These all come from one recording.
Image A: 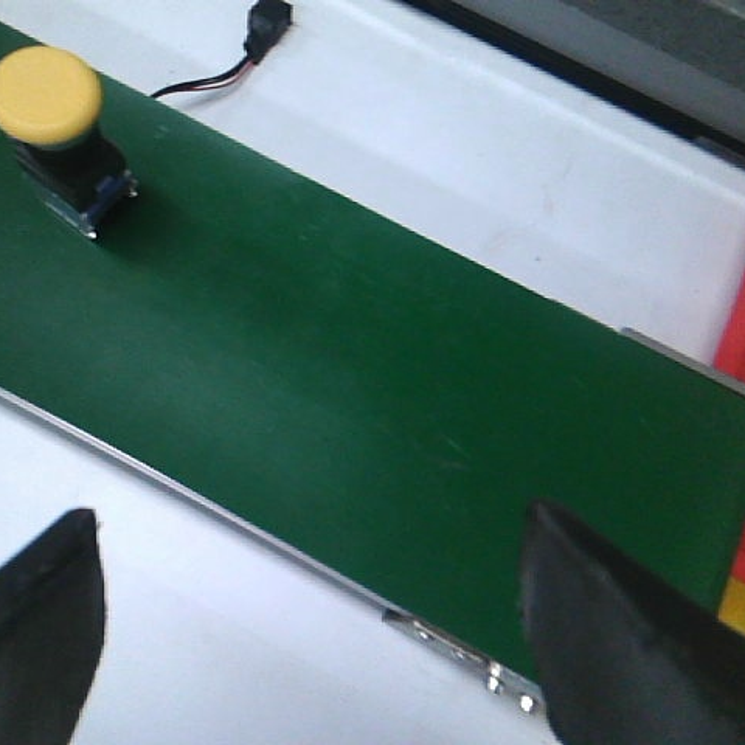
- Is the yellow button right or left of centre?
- left
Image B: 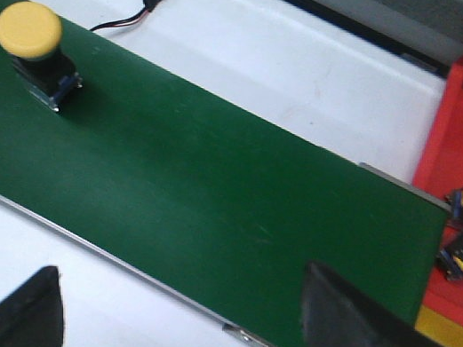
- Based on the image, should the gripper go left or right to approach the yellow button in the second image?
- left
